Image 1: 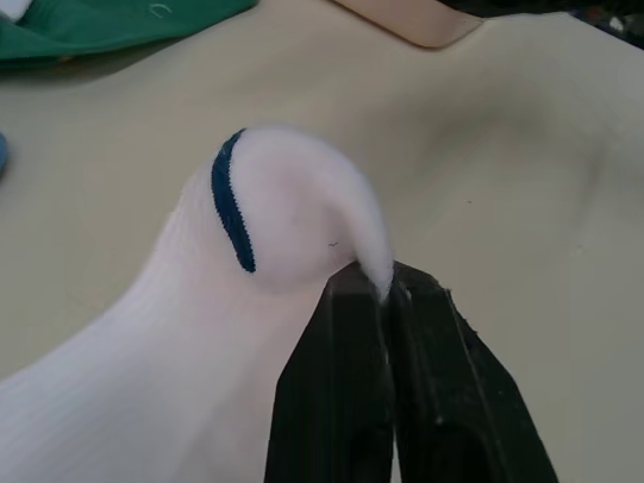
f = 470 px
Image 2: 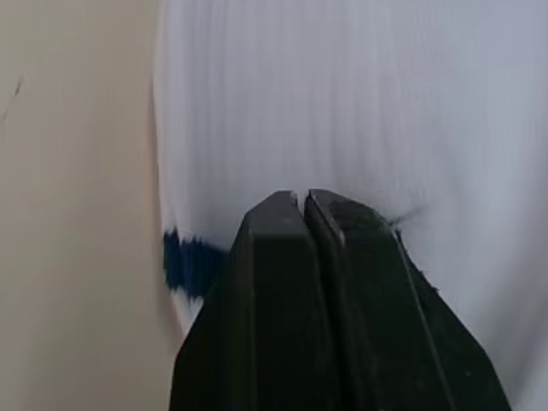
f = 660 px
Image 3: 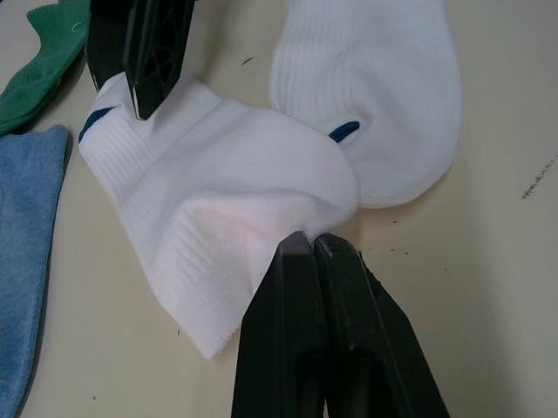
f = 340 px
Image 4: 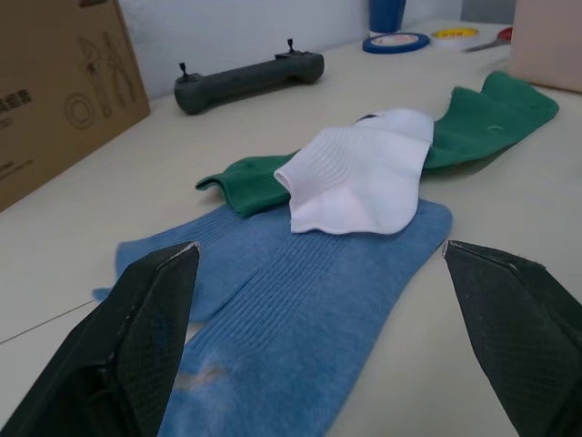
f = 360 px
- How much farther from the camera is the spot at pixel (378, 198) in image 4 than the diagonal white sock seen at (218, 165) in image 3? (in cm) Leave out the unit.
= 9.8
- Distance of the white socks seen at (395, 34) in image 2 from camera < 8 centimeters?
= no
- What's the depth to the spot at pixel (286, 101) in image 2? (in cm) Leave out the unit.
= 10.7
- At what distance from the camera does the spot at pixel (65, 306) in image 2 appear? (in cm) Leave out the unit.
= 9.6
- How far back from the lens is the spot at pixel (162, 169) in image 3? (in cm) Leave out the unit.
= 15.4
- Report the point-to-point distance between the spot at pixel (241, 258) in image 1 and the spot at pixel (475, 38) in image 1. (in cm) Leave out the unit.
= 35.4
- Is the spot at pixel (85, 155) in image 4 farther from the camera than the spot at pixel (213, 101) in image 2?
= yes
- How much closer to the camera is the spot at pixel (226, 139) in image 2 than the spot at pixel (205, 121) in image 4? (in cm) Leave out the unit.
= 34.7
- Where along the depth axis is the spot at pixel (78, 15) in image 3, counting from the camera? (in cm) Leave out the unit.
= 32.4
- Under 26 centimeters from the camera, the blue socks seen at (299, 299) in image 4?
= yes
